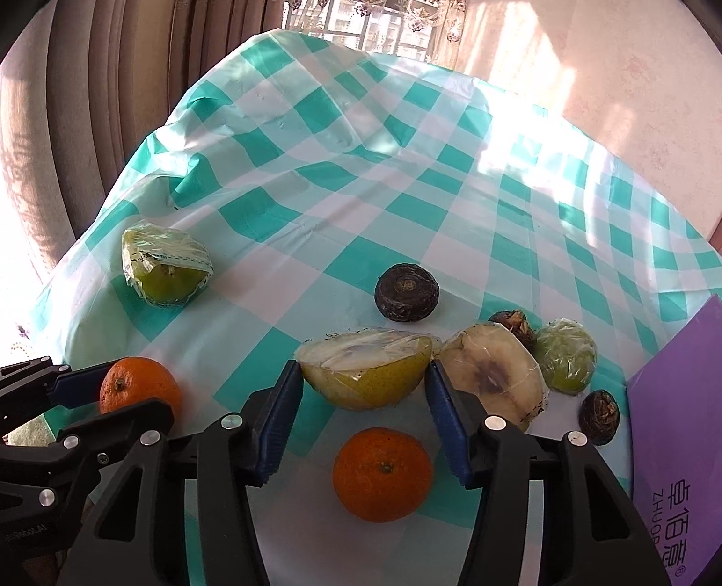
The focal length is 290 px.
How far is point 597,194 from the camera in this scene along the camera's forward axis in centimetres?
38.3

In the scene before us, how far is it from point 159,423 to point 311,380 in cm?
7.0

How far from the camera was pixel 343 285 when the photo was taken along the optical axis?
0.195m

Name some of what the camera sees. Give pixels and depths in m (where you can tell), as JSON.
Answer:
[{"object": "wrapped green fruit", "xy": [566, 362], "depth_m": 0.146}, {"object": "purple board", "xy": [681, 435]}, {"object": "dark round fruit", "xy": [407, 292], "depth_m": 0.168}]

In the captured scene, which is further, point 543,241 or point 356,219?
point 543,241

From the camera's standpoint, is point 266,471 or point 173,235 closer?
point 266,471

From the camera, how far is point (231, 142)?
28.2 cm

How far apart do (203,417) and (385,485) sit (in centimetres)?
9.2

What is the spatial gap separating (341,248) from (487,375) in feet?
0.474

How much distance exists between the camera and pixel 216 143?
26.9 cm

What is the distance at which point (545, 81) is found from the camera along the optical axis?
2.222 ft

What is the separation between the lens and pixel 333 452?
11.9cm

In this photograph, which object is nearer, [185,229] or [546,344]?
[546,344]

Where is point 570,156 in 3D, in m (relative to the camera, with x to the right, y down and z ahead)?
(0.394, -0.259, 0.392)

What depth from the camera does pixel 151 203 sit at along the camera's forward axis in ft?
0.659

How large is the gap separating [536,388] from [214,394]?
0.548 ft

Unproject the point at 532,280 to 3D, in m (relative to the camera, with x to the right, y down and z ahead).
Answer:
(0.163, -0.012, 0.240)

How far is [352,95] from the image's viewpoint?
1.235 feet
